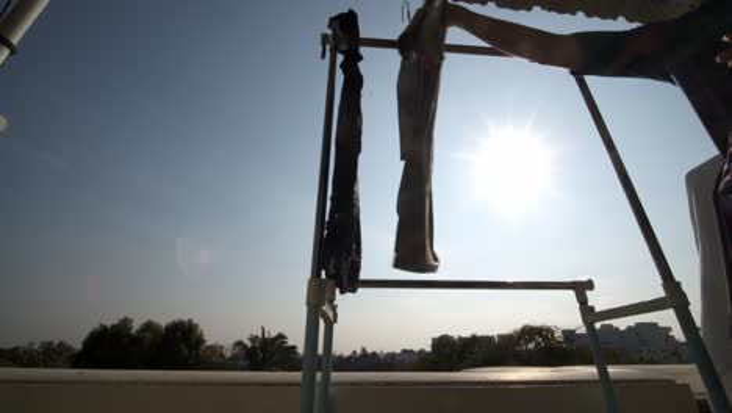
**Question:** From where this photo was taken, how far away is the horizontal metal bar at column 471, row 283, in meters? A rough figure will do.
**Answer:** 1.20 m

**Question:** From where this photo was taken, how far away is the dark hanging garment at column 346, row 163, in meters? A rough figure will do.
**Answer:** 1.02 m

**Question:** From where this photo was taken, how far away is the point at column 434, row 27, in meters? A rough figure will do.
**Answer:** 1.06 m

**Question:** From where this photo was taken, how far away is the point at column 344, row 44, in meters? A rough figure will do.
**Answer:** 1.07 m

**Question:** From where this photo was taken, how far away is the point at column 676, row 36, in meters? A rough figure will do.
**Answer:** 1.00 m

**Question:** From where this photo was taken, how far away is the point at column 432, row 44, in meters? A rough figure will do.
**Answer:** 1.07 m

